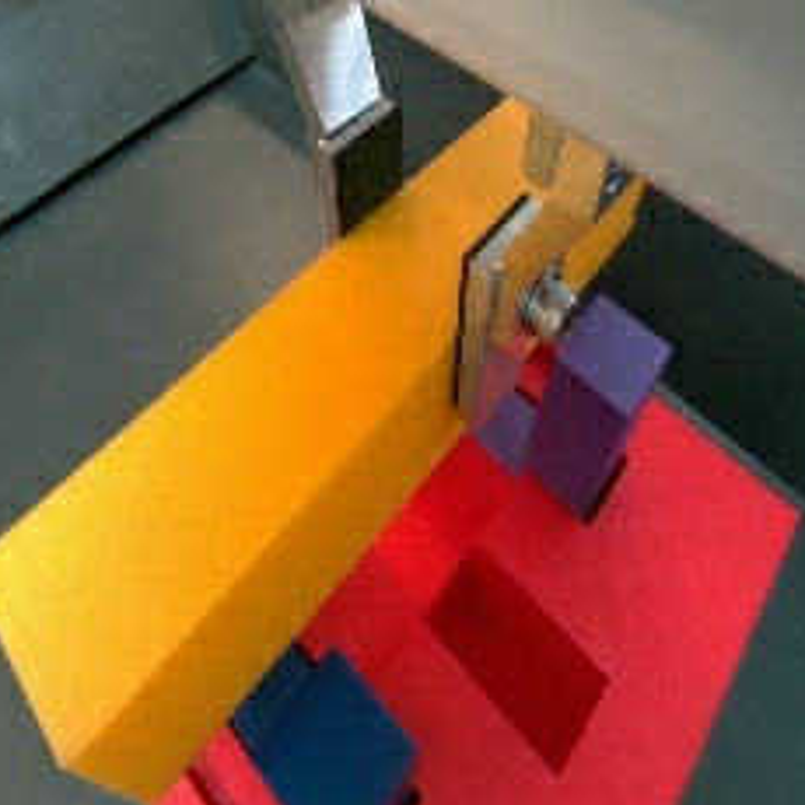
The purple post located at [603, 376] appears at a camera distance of 18.3 cm.
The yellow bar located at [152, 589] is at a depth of 9.3 cm.
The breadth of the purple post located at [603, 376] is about 3.1 cm.
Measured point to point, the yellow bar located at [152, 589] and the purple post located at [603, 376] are 14.8 cm apart.
